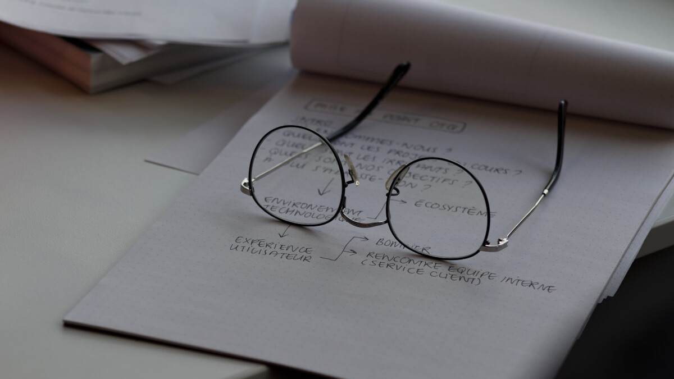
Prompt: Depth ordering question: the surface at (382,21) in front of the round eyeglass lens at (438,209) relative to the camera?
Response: no

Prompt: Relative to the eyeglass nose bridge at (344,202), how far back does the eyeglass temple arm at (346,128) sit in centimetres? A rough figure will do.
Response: 8 centimetres

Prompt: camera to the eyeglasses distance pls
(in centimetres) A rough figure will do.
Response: 50 centimetres

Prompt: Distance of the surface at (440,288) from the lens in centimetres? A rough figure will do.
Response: 45 centimetres

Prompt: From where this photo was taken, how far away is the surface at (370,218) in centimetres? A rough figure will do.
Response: 49 centimetres

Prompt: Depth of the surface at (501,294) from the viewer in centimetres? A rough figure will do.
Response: 44 centimetres

